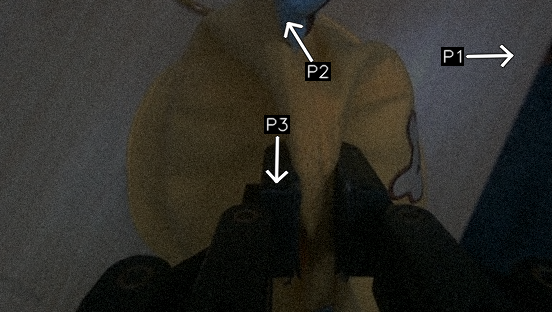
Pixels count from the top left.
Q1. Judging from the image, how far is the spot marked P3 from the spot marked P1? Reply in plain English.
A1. My estimate is 249 millimetres.

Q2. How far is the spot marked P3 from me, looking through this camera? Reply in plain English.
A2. The spot marked P3 sits about 84 millimetres away.

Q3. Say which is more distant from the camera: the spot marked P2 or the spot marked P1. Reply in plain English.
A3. Probably the spot marked P1.

